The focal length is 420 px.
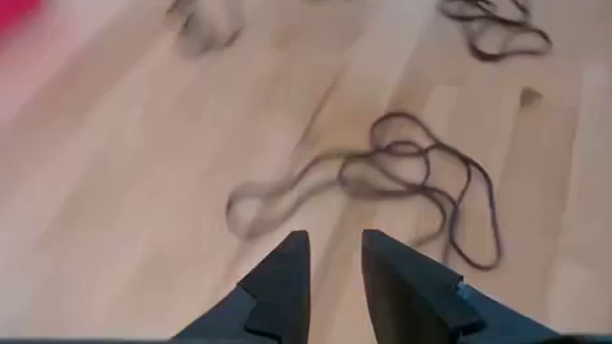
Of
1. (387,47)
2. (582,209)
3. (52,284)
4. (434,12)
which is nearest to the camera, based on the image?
(52,284)

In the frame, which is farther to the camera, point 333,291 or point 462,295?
point 333,291

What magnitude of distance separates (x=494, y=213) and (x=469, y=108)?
0.091 meters

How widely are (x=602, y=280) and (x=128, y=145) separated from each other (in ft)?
1.088

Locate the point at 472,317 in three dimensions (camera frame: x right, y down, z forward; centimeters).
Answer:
(2.5, 2.2, 6.3)

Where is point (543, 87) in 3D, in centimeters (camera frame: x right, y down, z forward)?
(20.5, -7.2, 36.9)

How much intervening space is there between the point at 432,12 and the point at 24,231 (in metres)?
0.369

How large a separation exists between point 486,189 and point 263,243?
16.6 cm

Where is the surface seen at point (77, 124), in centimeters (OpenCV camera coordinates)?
(-15.4, -3.2, 27.8)

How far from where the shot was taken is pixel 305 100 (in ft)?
1.049

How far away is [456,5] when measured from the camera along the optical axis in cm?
40.3

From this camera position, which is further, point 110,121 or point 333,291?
point 110,121

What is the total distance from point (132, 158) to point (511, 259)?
260 mm

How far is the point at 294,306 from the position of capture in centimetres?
7.2

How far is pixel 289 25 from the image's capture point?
0.356 metres

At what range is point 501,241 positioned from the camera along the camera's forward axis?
28.9 cm

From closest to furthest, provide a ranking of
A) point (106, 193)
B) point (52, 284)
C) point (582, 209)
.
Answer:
1. point (52, 284)
2. point (106, 193)
3. point (582, 209)

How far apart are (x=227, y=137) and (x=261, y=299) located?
235mm

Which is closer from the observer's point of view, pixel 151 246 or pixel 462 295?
pixel 462 295

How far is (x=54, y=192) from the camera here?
25.3cm

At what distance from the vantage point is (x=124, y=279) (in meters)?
0.236

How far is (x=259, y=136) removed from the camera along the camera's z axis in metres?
0.298

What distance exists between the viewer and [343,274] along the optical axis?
0.852 feet
